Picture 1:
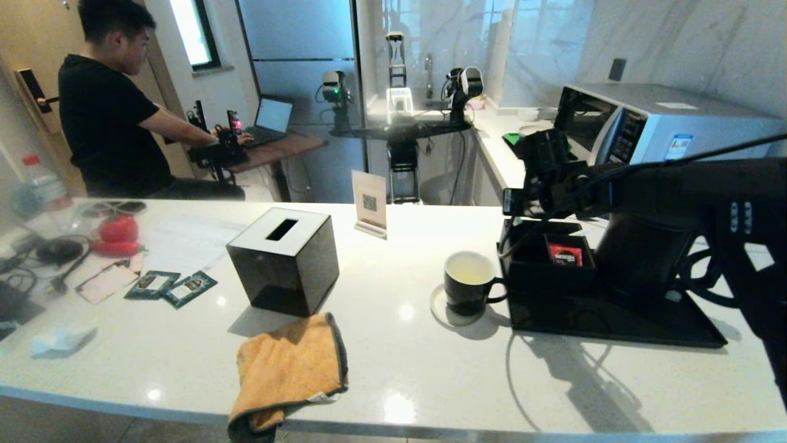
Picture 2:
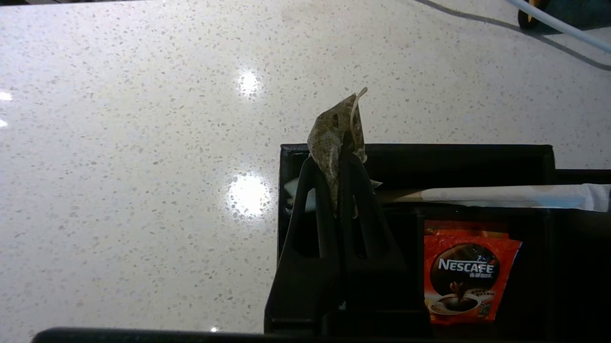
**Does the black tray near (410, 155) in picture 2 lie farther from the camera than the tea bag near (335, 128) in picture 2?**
Yes.

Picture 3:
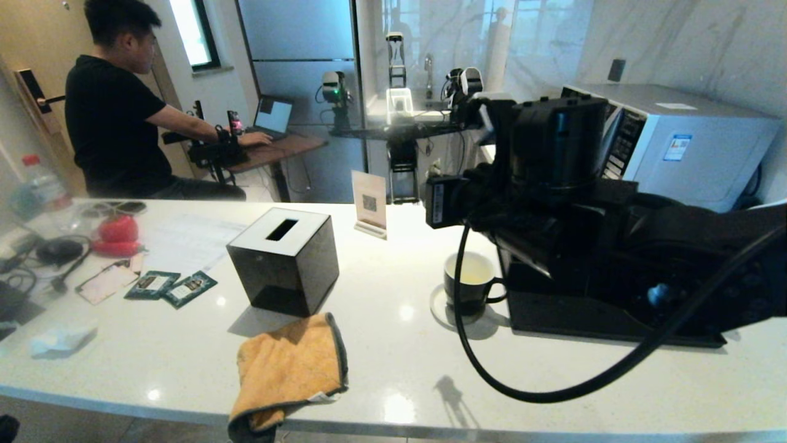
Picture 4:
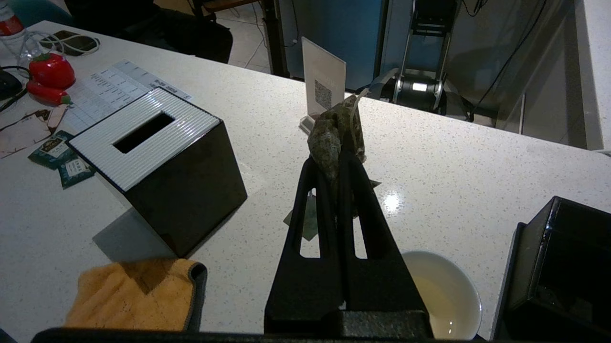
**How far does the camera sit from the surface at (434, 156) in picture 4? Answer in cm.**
50.5 centimetres.

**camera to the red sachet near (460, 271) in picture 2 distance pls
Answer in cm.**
20.4 centimetres.

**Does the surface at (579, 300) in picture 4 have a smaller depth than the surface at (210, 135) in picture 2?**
No.

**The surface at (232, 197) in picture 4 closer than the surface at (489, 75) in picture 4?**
Yes.

